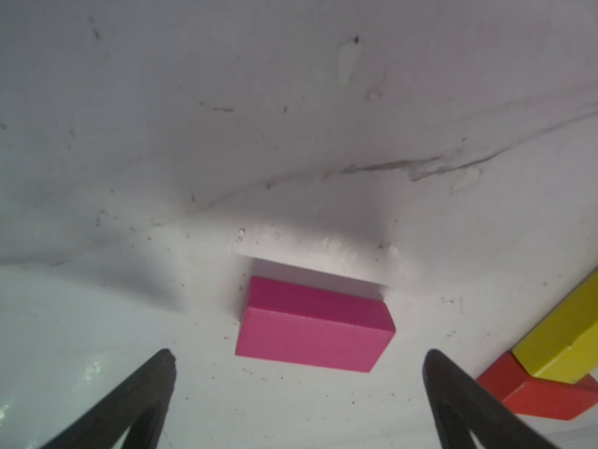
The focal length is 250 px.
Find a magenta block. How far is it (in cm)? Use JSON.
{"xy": [311, 330], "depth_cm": 9.7}
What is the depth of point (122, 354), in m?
0.12
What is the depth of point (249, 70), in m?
0.07
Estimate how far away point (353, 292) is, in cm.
10.9
